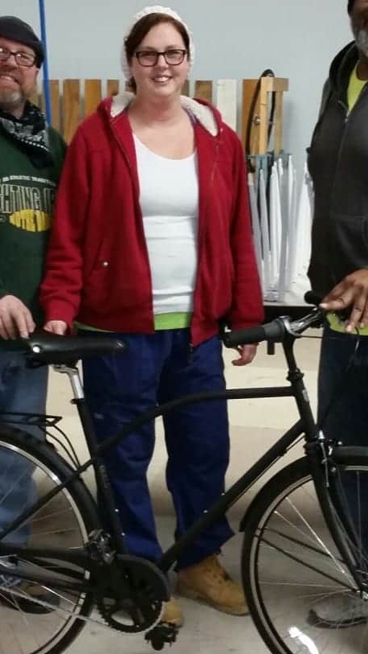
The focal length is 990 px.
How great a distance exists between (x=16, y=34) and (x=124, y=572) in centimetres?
117

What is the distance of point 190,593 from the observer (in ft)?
8.37

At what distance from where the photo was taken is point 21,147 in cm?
219

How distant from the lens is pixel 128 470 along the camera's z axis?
2303 millimetres

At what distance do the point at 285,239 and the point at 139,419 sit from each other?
3.47 feet

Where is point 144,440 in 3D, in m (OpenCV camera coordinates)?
(-0.09, 0.27, 2.31)

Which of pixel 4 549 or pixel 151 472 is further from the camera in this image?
pixel 151 472

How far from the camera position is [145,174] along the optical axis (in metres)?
2.17

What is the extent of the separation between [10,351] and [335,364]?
0.74 metres

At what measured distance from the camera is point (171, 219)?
2203 millimetres

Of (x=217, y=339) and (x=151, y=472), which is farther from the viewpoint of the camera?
(x=151, y=472)

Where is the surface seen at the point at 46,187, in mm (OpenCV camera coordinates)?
(-310, -312, 2222)

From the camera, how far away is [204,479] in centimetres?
239

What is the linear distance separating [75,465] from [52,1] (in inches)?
199

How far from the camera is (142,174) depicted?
85.3 inches

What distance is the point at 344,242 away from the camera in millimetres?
2049

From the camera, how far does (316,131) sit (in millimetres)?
2162

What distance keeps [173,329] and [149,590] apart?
1.89 feet

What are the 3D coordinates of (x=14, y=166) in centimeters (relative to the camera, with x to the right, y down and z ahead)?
(-37, -35, 217)

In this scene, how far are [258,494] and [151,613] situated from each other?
345 millimetres

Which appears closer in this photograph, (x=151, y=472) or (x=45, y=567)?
(x=45, y=567)
